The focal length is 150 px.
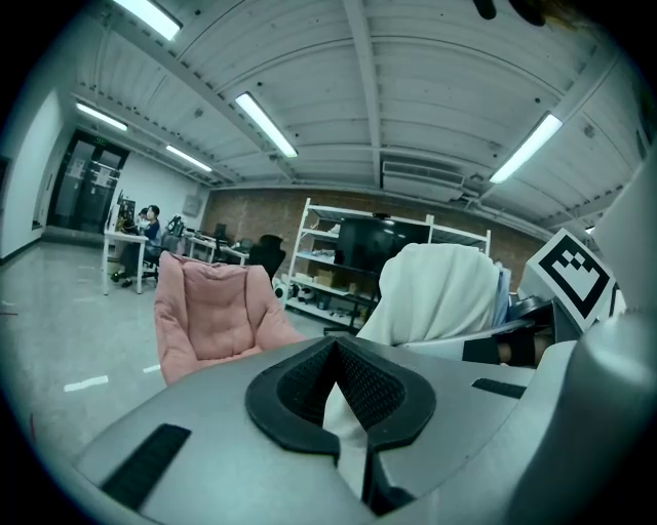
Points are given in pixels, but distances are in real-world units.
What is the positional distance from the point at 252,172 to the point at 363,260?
3864mm

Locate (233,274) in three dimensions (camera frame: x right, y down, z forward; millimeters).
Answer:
(-575, 72, 821)

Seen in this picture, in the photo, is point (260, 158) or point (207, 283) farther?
point (260, 158)

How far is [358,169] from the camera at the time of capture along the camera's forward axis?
271.3cm

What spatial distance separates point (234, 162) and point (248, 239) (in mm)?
2040

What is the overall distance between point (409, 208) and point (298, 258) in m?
2.406

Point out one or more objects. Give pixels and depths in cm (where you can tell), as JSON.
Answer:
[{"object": "armchair", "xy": [210, 318], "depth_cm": 64.7}, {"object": "cloth", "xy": [440, 291]}]

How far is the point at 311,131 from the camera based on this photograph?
195.1 cm

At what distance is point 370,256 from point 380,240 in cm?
25.3

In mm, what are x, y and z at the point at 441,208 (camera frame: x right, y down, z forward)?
(2067, -1004, 2477)

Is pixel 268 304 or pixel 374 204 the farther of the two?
pixel 374 204

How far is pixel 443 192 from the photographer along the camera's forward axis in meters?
2.079

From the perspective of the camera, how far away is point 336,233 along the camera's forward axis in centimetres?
241.3

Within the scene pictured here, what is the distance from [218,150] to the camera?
255.8 centimetres

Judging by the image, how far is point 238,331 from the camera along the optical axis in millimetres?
731

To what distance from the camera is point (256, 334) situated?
0.782 m

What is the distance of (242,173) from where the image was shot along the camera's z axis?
373.7cm

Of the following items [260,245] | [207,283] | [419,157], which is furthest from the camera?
[419,157]
